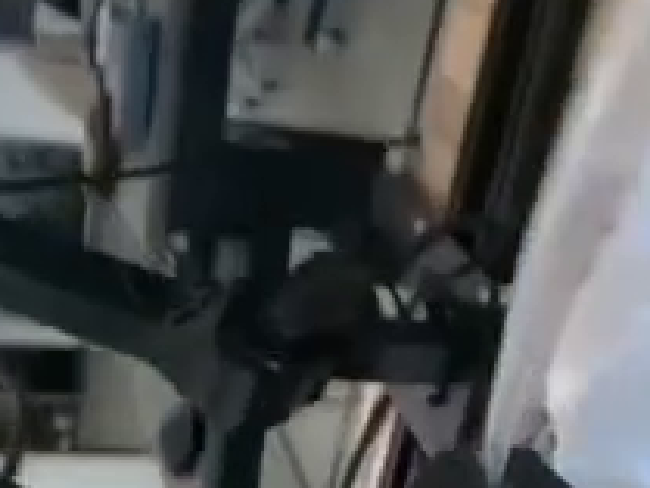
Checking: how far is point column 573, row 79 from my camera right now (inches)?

20.6 in

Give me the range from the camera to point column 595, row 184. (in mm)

115 mm

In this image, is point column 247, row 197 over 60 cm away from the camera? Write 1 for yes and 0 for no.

1

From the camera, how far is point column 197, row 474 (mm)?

1014 mm

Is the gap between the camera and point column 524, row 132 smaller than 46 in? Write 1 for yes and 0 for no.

1

